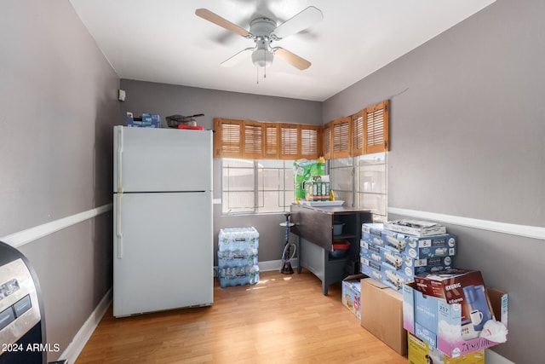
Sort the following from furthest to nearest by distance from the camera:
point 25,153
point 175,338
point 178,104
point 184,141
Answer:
point 178,104
point 184,141
point 175,338
point 25,153

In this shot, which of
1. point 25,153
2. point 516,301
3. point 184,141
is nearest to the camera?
point 25,153

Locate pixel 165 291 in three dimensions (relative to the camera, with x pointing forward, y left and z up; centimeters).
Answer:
(241, 99, -102)

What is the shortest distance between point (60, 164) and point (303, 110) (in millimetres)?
3021

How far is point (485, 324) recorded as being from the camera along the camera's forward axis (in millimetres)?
1551

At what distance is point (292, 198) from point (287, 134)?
944mm

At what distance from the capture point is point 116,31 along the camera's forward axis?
2094mm

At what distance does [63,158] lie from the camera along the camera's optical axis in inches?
66.1

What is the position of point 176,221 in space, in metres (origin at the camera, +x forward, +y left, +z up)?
(2.44, 0.90, -0.37)

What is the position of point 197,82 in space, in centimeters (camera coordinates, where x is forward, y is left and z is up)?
(318, 93, 122)

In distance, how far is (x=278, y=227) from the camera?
12.1 feet

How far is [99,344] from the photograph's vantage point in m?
1.97

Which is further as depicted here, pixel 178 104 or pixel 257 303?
pixel 178 104

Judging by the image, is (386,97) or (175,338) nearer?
(175,338)

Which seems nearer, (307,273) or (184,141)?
(184,141)

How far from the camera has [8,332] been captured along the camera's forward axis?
0.68 meters

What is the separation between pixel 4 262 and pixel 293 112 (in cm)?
347

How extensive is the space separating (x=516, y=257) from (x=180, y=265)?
2.54 meters

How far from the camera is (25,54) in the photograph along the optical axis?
1.28 meters

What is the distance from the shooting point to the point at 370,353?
6.19 ft

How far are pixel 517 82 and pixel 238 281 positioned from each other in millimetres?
3042

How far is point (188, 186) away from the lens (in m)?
2.48

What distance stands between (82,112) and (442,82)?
2845 millimetres
